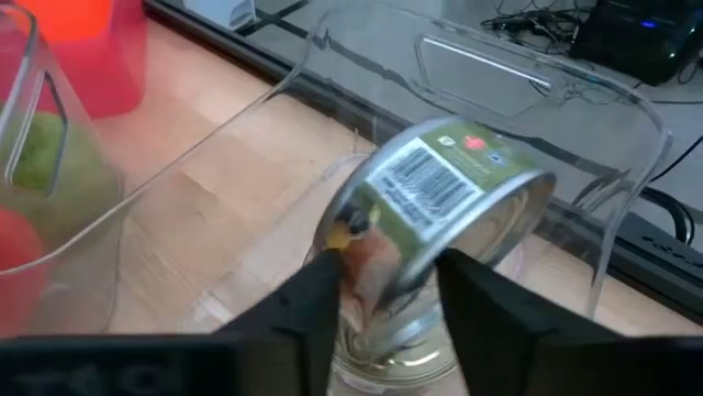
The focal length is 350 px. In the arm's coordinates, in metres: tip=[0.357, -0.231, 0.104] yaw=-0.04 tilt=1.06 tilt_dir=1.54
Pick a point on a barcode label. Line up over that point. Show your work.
Barcode label: at (439, 204)
Spot straight below the gripper: (387, 259)
Gap right in the picture ≈ 0.013 m
Gap up in the picture ≈ 0.003 m
Picture right, in the arm's axes = (cos(yaw), sin(yaw)) = (cos(-0.04), sin(-0.04)) = (0.999, -0.040)
Picture up, in the arm's axes = (-sin(yaw), cos(yaw)) = (0.040, 0.999)
Move = gap right · picture right + gap up · picture up = 0.013 · (0.999, -0.040) + 0.003 · (0.040, 0.999) = (0.013, 0.002) m
Goal = tip + move = (0.357, -0.231) + (0.013, 0.002) = (0.370, -0.229) m
Length of the move = √(0.013² + 0.002²) = 0.013 m
Lined up before moving (within 0.02 m)? 0.013 < 0.02, so yes
